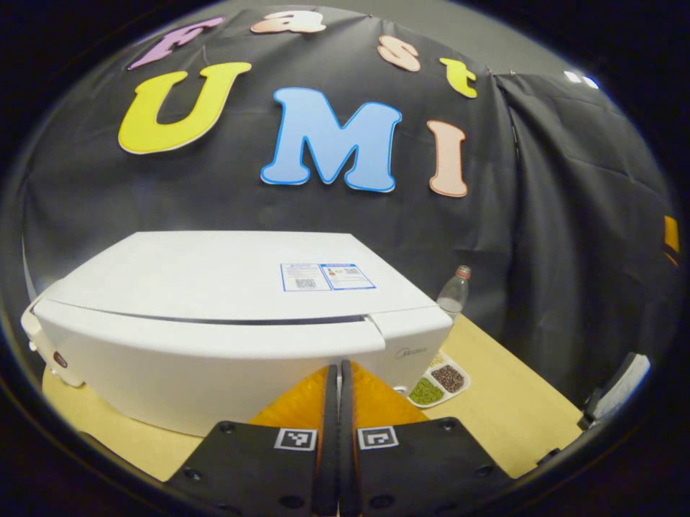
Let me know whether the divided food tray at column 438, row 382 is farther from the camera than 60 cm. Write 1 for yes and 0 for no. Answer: 0
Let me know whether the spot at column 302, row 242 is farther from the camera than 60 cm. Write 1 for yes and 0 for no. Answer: 0
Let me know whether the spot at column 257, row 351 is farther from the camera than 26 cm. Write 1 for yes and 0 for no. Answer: 0
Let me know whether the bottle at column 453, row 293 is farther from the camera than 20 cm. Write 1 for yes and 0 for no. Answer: 1
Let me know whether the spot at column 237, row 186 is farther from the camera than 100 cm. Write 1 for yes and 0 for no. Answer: 0
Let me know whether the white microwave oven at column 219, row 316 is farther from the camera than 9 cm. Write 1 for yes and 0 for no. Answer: 1
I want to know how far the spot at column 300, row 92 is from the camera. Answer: 42.2 cm
